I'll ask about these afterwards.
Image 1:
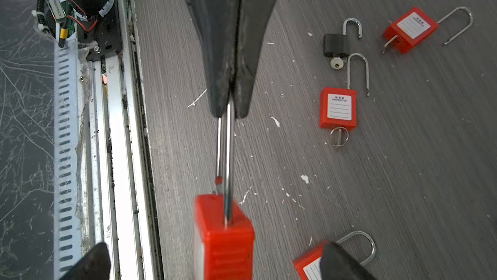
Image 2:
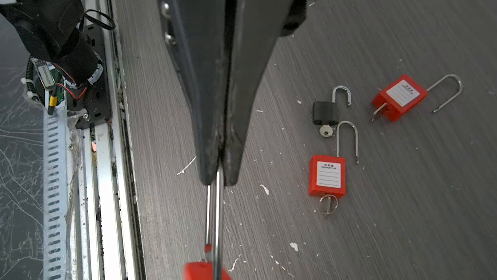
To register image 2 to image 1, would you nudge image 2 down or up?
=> Up
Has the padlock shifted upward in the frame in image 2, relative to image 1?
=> No
